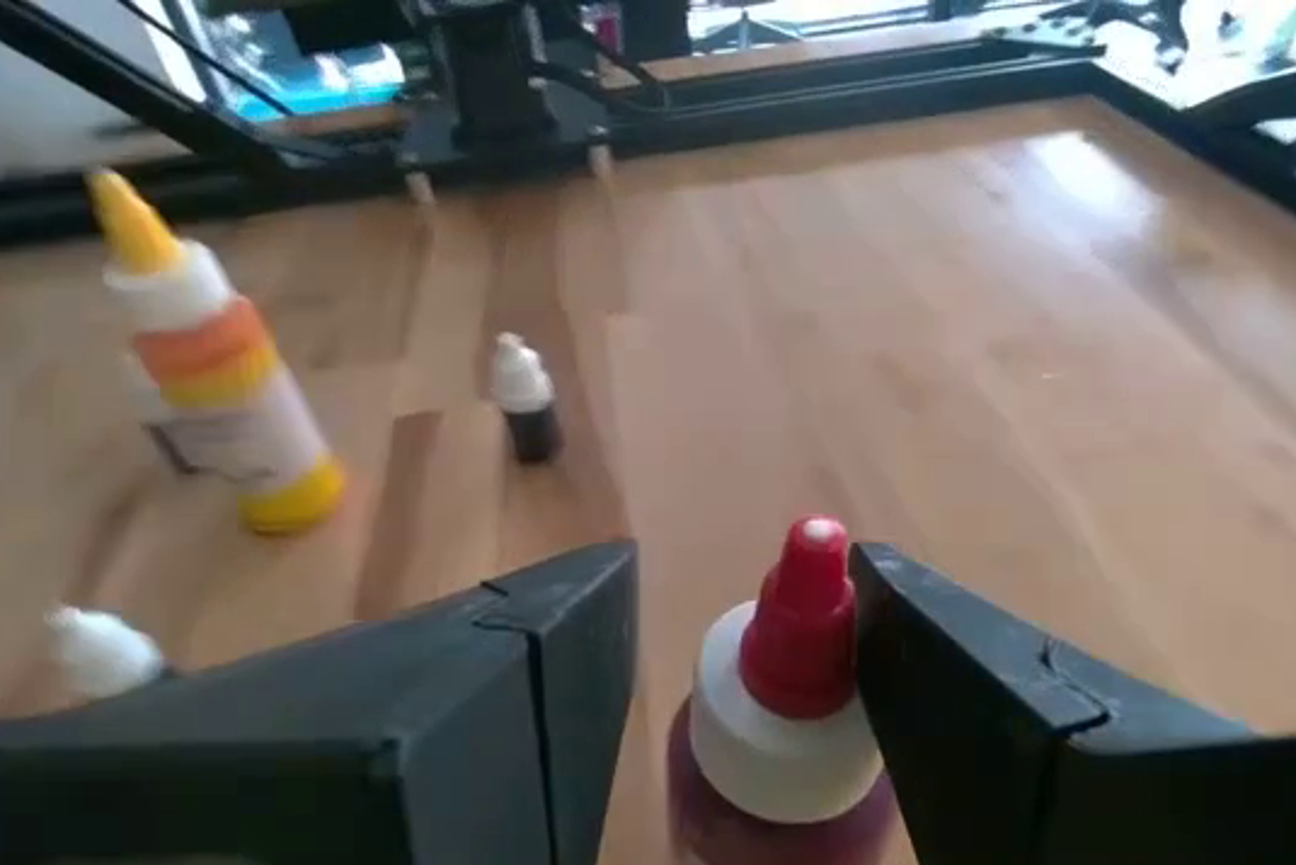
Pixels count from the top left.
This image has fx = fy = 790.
| max dimension of the tall yellow bottle at <245, 432> | 4 inches. |
| the red-capped bottle at <778, 786>/the tall yellow bottle at <245, 432> farther from lens | The tall yellow bottle. |
